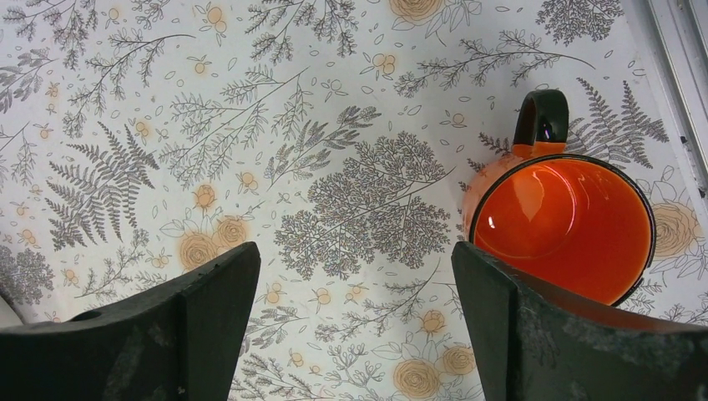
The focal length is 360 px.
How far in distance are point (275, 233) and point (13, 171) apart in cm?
27.9

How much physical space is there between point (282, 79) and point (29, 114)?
255 mm

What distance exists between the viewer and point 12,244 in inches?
14.57

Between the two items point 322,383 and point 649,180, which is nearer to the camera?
point 649,180

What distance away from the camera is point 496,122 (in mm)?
256

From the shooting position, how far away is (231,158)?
0.302 metres

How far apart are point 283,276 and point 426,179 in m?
0.148

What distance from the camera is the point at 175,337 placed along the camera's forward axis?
0.269ft

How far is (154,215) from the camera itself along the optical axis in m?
0.328

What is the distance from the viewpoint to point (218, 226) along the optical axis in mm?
317

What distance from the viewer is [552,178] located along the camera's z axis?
0.249 m

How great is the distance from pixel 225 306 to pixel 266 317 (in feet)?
0.746

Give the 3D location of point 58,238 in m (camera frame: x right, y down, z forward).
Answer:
(-0.299, 0.034, 0.357)

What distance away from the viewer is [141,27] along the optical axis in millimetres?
296

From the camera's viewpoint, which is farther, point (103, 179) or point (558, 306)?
point (103, 179)

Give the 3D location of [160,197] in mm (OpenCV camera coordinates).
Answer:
(-177, -6, 324)

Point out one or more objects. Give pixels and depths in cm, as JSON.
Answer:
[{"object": "flowered tablecloth", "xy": [251, 125], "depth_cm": 29.3}, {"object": "orange mug", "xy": [562, 224], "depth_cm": 25.3}]

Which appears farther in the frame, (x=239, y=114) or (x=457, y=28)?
(x=239, y=114)
